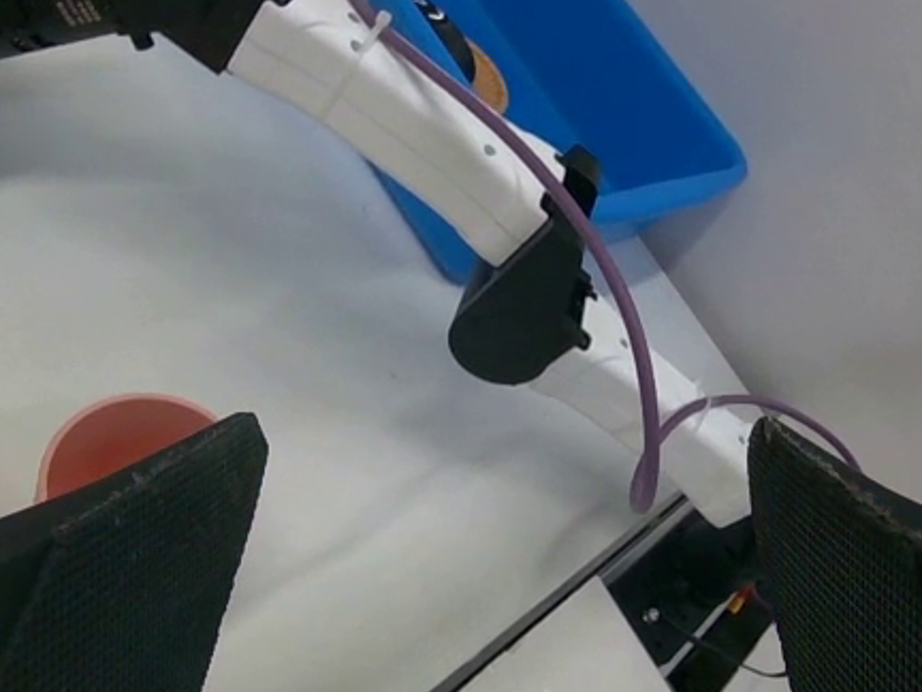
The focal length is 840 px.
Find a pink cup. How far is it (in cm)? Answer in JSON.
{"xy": [118, 443], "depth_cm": 37.8}
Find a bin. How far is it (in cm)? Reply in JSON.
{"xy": [598, 71], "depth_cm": 93.3}
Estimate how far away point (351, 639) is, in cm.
49.3
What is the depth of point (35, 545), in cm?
8.6
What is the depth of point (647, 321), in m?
0.875
